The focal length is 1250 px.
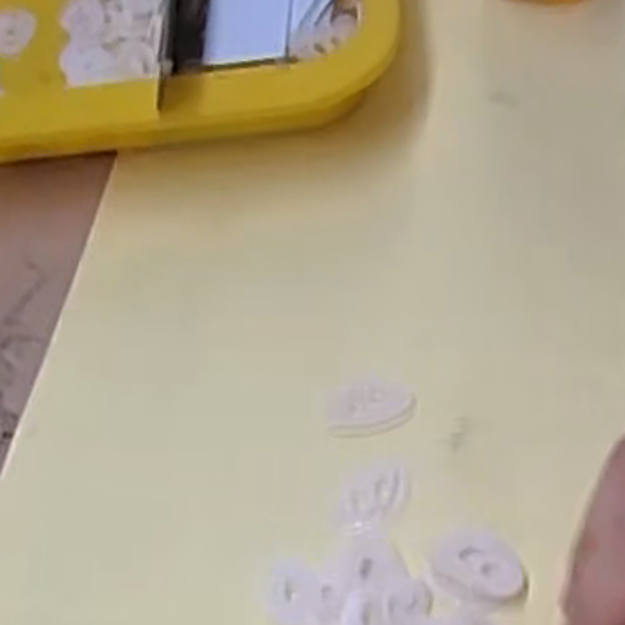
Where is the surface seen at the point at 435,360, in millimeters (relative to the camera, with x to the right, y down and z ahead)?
(37, 14, 375)

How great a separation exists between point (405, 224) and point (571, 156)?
60 mm

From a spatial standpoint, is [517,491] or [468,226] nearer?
[517,491]

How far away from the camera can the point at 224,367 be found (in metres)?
0.383

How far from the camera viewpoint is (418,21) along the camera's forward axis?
444 millimetres

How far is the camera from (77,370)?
1.300 feet

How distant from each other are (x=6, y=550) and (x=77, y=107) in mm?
137

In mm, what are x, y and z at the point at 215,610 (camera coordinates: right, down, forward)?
(-25, 79, 347)

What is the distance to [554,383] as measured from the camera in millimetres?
365

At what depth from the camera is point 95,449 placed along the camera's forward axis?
0.380m

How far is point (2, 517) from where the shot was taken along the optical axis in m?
0.372

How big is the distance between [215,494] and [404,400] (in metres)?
0.060

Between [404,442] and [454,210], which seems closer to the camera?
[404,442]

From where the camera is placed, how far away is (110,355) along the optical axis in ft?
1.298

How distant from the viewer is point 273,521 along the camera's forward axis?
1.177ft

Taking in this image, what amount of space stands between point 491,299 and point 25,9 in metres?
0.229

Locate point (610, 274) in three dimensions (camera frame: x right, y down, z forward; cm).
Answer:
(9.2, -1.1, 37.9)

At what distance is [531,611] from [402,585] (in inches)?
1.37

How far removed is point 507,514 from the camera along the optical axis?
0.347 metres

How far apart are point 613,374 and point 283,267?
0.108 meters
